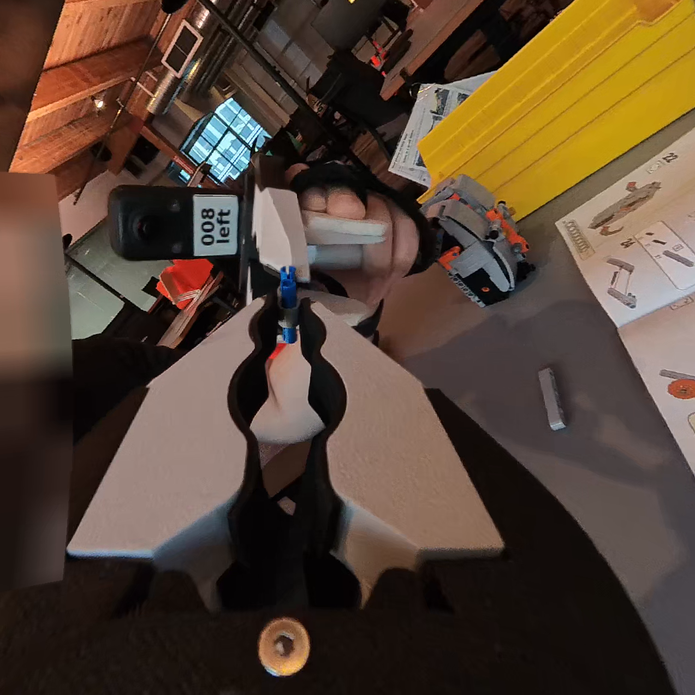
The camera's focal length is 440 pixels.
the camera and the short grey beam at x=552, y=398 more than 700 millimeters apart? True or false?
False
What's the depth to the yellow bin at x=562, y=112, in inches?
17.5 inches
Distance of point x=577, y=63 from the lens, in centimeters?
57.7 centimeters
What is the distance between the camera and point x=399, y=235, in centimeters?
25.4 centimeters
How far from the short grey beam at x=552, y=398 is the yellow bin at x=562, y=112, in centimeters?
28.7 centimeters
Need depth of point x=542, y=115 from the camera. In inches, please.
17.6 inches
